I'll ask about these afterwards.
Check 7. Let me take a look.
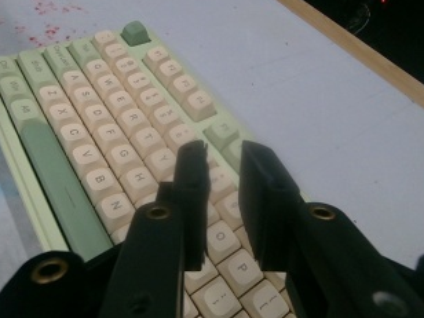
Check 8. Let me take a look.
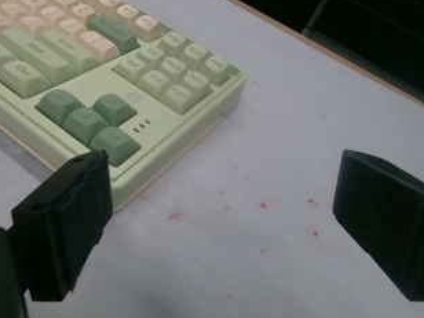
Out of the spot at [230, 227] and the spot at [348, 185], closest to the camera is the spot at [348, 185].
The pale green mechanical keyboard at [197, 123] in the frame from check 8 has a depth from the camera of 18.8 centimeters.
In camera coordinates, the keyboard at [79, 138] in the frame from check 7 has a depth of 17.4 centimeters.
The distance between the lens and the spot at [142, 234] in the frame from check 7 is 6.4 centimeters.
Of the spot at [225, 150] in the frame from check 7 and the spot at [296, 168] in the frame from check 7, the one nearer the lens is the spot at [225, 150] in the frame from check 7.
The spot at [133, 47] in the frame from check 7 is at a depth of 24.3 centimeters.
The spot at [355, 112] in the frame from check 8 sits 33.5 centimeters from the camera.
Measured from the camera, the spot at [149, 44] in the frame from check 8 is 22.2 centimeters away.
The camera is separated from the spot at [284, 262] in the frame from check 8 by 16.8 centimeters.
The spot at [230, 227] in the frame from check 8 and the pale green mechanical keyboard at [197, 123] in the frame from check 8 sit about 6.7 centimeters from each other.
